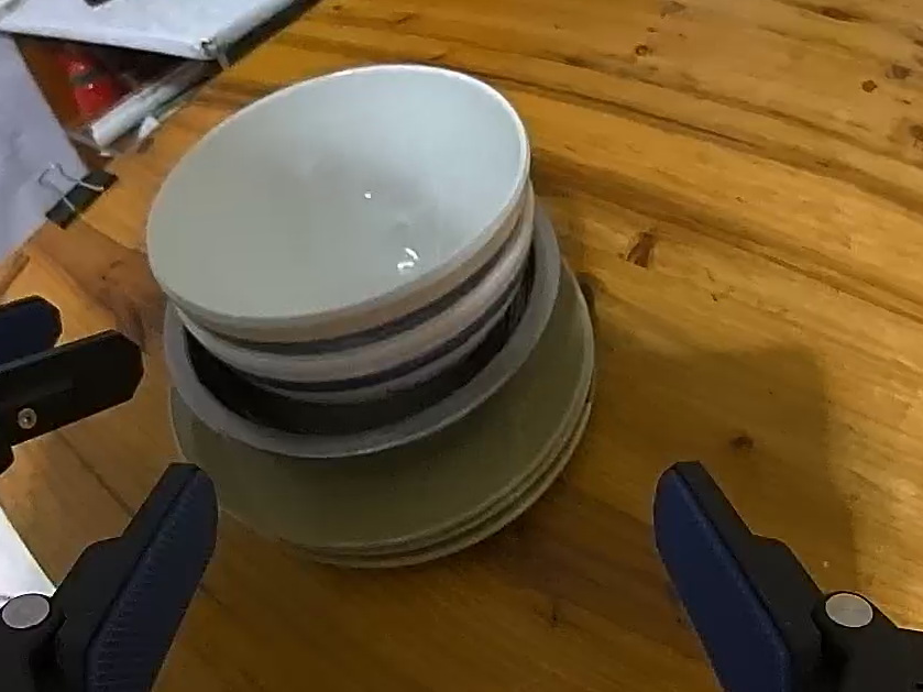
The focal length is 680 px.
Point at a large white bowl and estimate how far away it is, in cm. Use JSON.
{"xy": [337, 205], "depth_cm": 20.8}
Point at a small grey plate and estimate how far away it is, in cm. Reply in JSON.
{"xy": [545, 254], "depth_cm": 19.9}
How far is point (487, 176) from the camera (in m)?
0.182
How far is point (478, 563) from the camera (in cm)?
20.2
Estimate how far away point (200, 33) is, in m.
0.534
